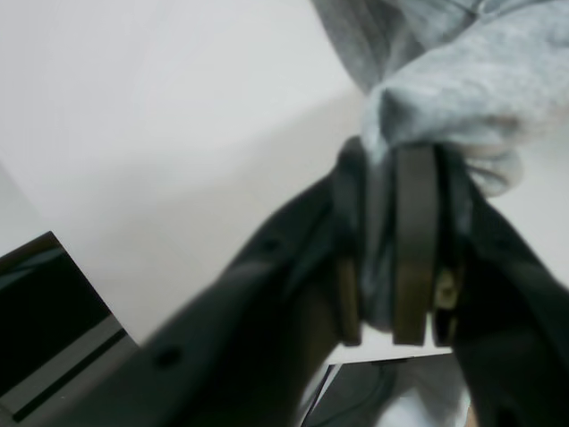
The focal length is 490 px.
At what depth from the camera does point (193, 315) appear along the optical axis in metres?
0.074

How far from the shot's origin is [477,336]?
8.4cm

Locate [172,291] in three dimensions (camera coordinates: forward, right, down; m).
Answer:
(0.351, -0.071, 0.051)

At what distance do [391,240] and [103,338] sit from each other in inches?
41.75

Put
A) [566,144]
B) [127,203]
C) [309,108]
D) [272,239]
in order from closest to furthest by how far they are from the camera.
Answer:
1. [272,239]
2. [566,144]
3. [309,108]
4. [127,203]

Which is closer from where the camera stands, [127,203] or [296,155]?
[296,155]

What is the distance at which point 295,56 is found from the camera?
20.1cm

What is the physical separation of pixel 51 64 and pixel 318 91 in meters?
0.179

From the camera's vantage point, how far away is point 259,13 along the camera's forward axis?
0.665ft

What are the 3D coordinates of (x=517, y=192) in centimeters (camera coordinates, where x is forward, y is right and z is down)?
(16.7, 8.6, -0.8)

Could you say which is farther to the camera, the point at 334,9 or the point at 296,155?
the point at 296,155

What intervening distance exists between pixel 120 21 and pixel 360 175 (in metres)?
0.204

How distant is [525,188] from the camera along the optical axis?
16.5 centimetres

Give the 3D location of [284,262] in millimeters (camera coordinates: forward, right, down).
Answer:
(82, 1, 8)

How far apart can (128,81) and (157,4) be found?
5.3cm

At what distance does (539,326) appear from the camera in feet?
0.202

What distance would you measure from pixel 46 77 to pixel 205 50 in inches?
5.05

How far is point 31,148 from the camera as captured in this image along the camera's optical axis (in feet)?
1.172

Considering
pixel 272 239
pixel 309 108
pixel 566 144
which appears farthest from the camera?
pixel 309 108

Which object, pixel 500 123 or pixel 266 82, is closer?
pixel 500 123

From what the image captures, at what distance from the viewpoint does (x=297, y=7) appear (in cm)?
18.9

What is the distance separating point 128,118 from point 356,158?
21.9 centimetres

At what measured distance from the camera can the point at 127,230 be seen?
1.130 feet
